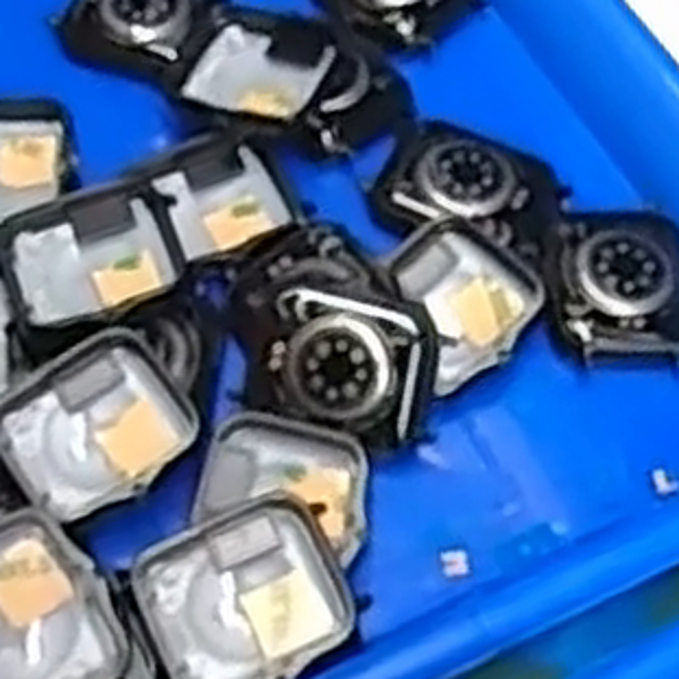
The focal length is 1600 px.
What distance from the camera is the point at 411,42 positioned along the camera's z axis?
44.3 cm

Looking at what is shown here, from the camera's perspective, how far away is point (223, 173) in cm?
41.8

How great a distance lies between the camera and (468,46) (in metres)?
0.449

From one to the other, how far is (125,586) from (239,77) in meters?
0.146

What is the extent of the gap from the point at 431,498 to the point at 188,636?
2.68 inches

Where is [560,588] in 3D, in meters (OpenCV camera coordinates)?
(0.047, 0.053, 0.344)

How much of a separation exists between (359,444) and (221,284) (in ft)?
0.189

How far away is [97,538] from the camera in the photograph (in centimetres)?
35.1

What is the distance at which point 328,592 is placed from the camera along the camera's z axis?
350mm

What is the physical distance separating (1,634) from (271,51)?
0.566 feet

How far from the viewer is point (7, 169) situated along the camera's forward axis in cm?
41.9

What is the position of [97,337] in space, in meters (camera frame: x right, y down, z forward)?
(-0.057, -0.001, 0.372)

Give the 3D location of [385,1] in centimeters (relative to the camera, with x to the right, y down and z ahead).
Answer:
(1.3, -9.5, 44.5)

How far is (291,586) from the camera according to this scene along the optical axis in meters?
0.351

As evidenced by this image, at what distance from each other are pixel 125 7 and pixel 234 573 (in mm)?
173

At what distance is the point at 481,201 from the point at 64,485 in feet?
0.420

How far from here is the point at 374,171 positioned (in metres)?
0.423

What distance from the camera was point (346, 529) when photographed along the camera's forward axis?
1.186 ft
